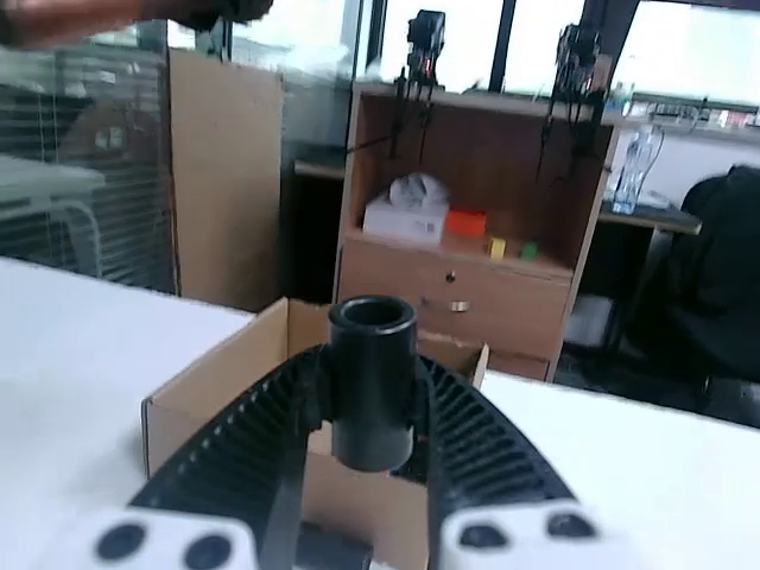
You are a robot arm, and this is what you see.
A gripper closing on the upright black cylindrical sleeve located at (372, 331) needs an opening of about 20 mm.
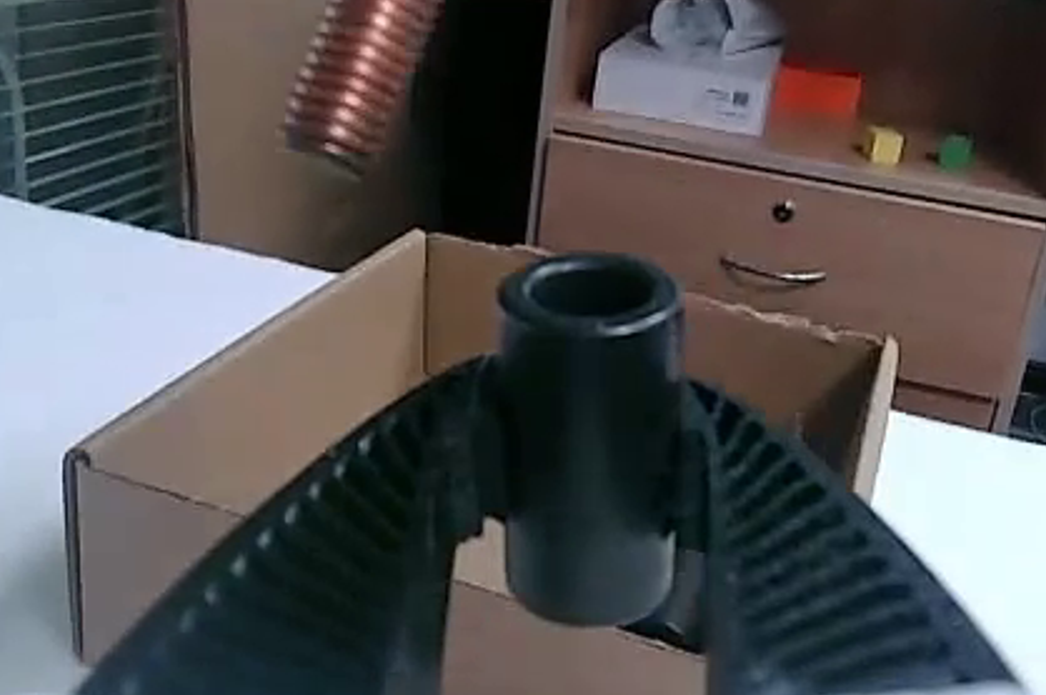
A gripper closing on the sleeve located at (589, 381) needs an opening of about 21 mm.
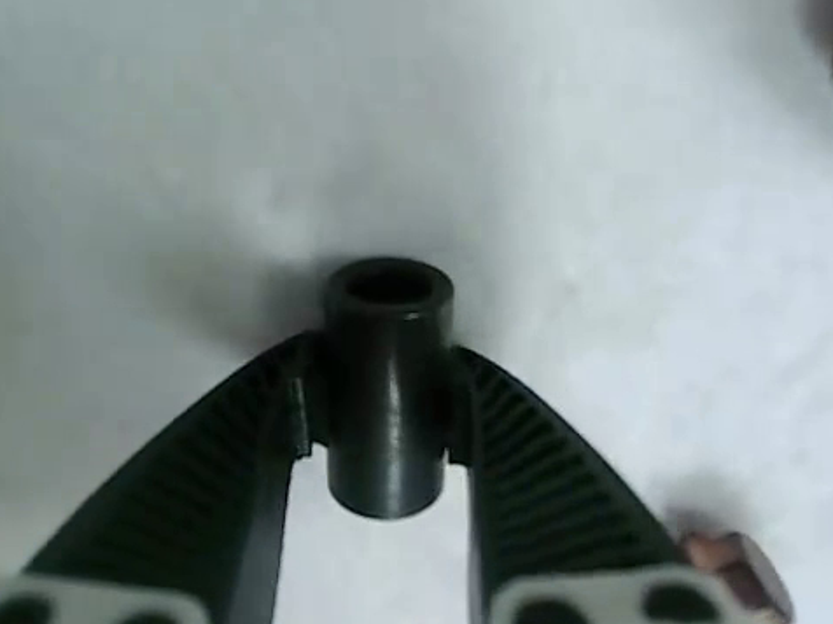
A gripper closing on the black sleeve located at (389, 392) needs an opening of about 23 mm.
